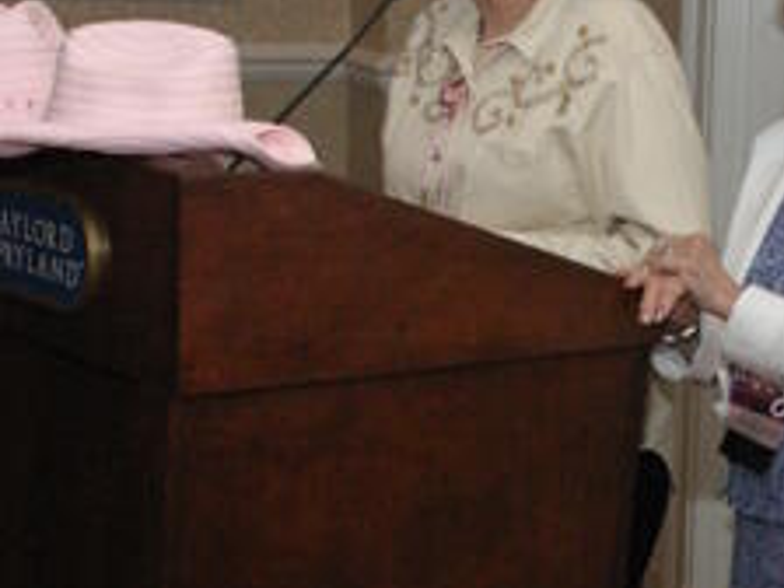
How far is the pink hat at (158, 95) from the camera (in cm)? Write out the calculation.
Edges: (0, 132), (313, 148)
Actual size ≈ 30.9 cm
Apparent size = sqrt((313 - 0)^2 + (148 - 132)^2) = 313 px
Focal length ≈ 2570 px
Depth = focal length * actual size / apparent size = 2570 * 30.9 / 313 = 253.7 cm
